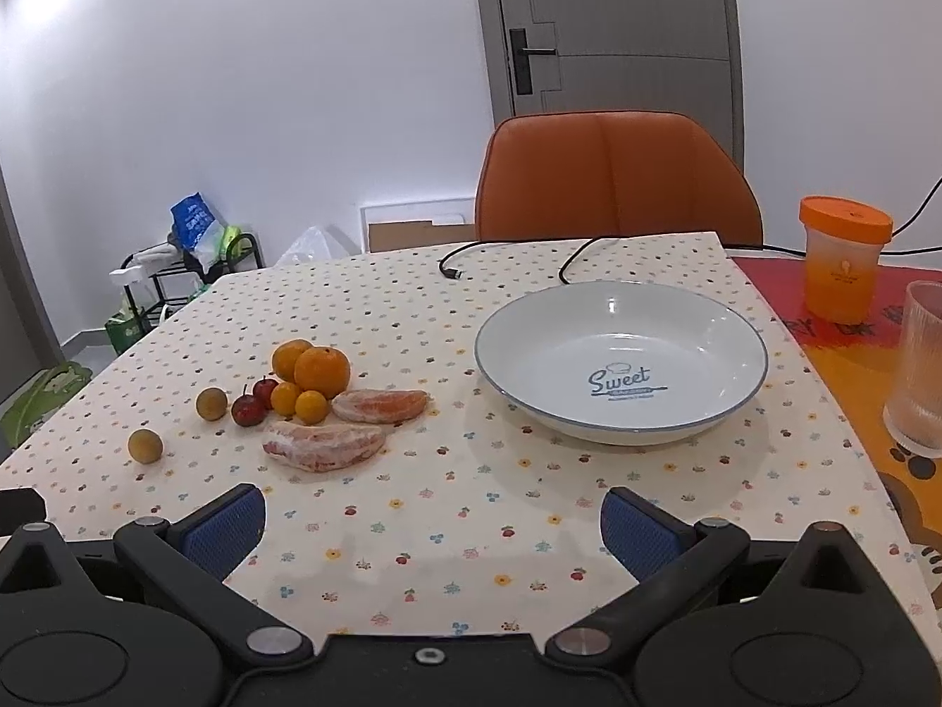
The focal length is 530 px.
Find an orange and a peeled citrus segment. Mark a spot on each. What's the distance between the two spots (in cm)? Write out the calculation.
Orange: at (323, 370), depth ≈ 39.2 cm
Peeled citrus segment: at (354, 404), depth ≈ 36.7 cm
Difference in the image plane ≈ 3.6 cm
Depth difference = 39.2 - 36.7 = 2.5 cm
Total distance = √(difference in the image plane² + depth difference²) = √(3.6² + 2.5²) = 4.4 cm
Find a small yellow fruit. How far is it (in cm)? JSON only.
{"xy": [311, 408], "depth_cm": 37.4}
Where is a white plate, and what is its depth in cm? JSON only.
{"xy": [612, 364], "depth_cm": 38.3}
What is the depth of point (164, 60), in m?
1.73
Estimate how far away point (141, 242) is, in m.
2.19
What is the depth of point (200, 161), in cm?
194.3
